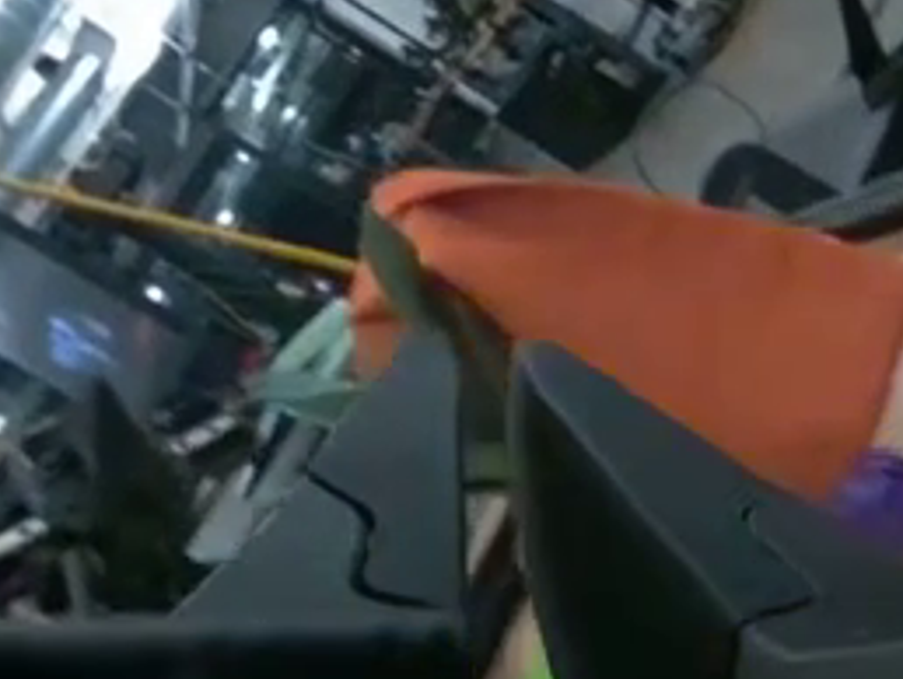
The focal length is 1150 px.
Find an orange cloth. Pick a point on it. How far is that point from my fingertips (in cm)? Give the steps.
Where the fingertips would meet: at (467, 391), depth ≈ 10.9 cm
Orange cloth: at (740, 313), depth ≈ 47.7 cm
Forward = object depth - fingertip depth = 47.7 - 10.9 = 36.8 cm
Right of the fingertips ≈ 15.0 cm
Down from the fingertips ≈ 3.0 cm
Straight-line distance = sqrt(forward^2 + right^2 + down^2) = sqrt(36.8^2 + 15.0^2 + 3.0^2) = 39.9 cm
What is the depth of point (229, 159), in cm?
477.8
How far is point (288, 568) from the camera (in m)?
0.064
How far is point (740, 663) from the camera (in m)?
0.064
